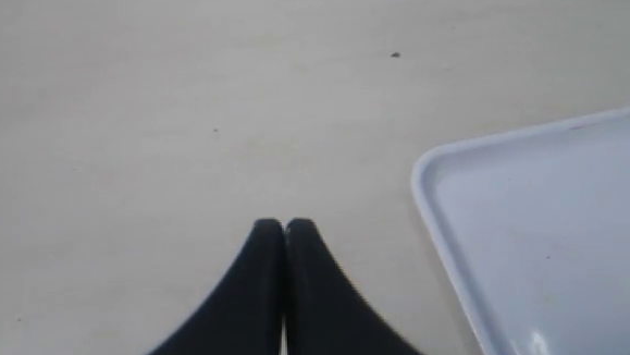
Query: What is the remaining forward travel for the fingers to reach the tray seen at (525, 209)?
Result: 0.188 meters
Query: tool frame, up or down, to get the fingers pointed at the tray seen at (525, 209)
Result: Down
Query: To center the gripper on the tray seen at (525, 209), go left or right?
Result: Right
